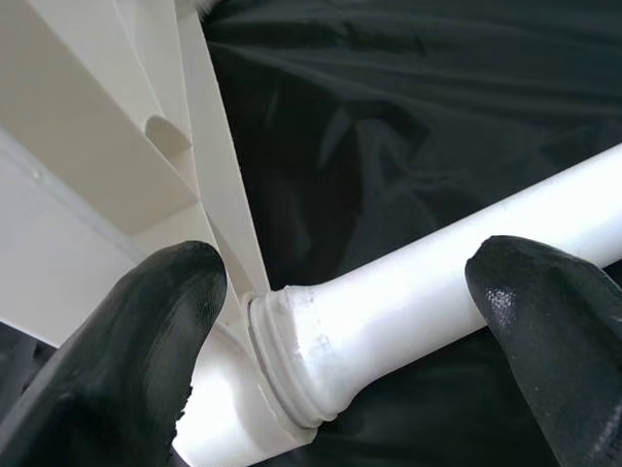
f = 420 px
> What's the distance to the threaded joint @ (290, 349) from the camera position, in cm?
It's about 12.8 centimetres away.
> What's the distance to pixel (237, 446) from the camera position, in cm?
It's about 13.2 centimetres away.
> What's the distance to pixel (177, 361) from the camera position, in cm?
It's about 7.5 centimetres away.
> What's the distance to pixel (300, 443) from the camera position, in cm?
It's about 13.4 centimetres away.
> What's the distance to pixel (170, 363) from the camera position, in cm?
It's about 7.1 centimetres away.
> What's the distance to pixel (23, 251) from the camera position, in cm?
It's about 7.9 centimetres away.
